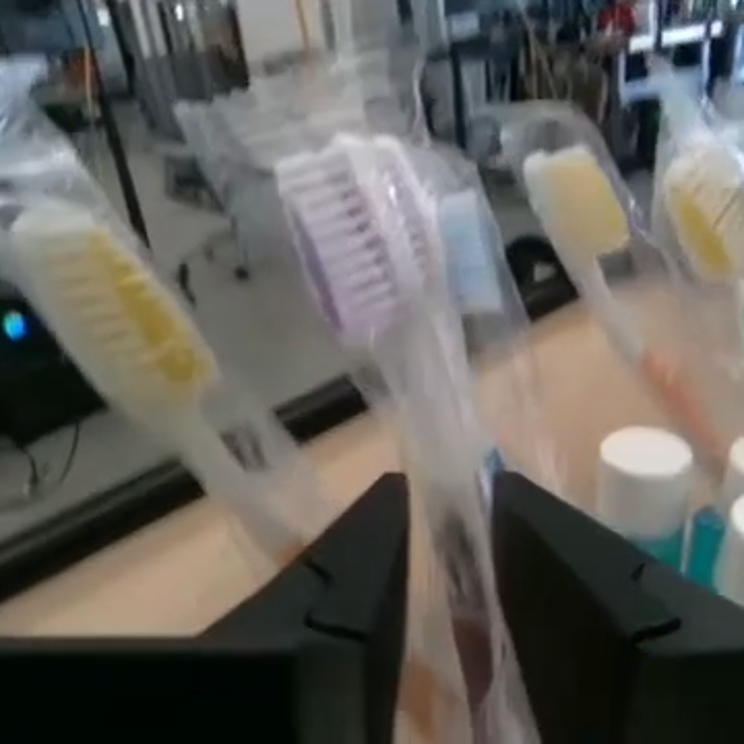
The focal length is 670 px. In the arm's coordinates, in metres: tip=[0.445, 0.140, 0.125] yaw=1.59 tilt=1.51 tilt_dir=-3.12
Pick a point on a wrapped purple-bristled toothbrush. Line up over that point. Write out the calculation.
Wrapped purple-bristled toothbrush: at (389, 292)
Where the gripper would land: (445, 503)
Error right in the picture ≈ -0.007 m
Error up in the picture ≈ 0.007 m
Picture right, in the arm's axes = (cos(yaw), sin(yaw)) = (cos(1.59), sin(1.59)) = (-0.019, 1.000)
Picture up, in the arm's axes = (-sin(yaw), cos(yaw)) = (-1.000, -0.019)
Move = error right × picture right + error up × picture up = -0.007 × (-0.019, 1.000) + 0.007 × (-1.000, -0.019) = (-0.007, -0.007) m
New position = tip + move = (0.445, 0.140) + (-0.007, -0.007) = (0.438, 0.133) m
Distance to move = √((-0.007)² + (-0.007)²) = 0.010 m
Lined up before the move (within 0.02 m)? 0.010 < 0.02, so yes
